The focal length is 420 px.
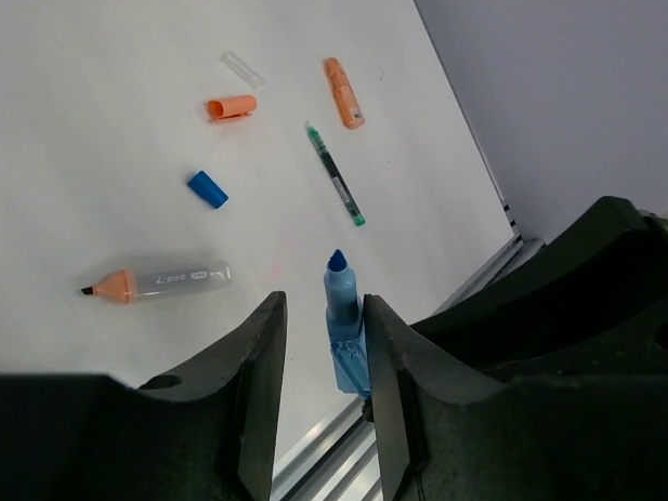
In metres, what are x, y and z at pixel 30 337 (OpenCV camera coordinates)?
(-0.180, 0.051, 0.247)

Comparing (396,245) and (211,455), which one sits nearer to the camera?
(211,455)

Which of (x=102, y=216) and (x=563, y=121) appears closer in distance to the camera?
(x=102, y=216)

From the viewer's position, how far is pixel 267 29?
44.0 cm

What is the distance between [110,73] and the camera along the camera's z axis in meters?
0.318

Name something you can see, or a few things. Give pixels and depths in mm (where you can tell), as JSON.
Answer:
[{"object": "clear cap", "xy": [243, 68]}, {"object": "orange cap", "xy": [232, 106], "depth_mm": 363}, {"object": "dark green-tipped pen", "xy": [335, 173], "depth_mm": 445}, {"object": "blue cap", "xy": [207, 188], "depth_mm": 337}, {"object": "short orange marker", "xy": [343, 93], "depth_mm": 478}]

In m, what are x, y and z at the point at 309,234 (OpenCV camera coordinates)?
(-0.024, -0.016, 0.409)

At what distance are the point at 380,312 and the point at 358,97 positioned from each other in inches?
17.32

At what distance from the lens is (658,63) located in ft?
1.899

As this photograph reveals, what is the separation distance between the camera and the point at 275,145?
16.06 inches

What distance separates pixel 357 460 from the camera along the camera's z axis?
0.382 m

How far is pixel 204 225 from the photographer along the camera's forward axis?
33.8cm

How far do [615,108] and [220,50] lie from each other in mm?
581

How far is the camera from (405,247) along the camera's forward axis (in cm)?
50.2

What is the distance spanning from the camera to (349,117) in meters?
0.477

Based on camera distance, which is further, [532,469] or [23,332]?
[23,332]

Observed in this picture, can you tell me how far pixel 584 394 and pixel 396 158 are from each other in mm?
520

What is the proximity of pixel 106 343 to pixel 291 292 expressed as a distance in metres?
0.155
